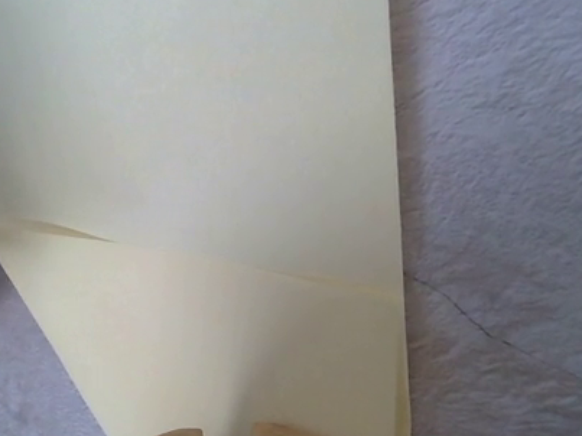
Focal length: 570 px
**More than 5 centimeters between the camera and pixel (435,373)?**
yes

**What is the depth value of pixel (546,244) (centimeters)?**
6.9 centimeters

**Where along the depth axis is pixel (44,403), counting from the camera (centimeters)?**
12.5 centimeters

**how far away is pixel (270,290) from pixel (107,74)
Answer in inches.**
2.0 inches

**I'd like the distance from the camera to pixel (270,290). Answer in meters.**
0.089 meters

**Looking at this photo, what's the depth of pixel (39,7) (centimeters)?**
11.1 centimeters

